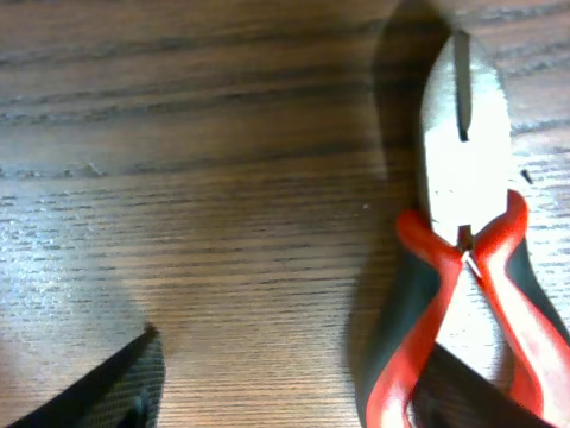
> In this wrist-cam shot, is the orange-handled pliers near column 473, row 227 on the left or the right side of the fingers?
Easy: right.
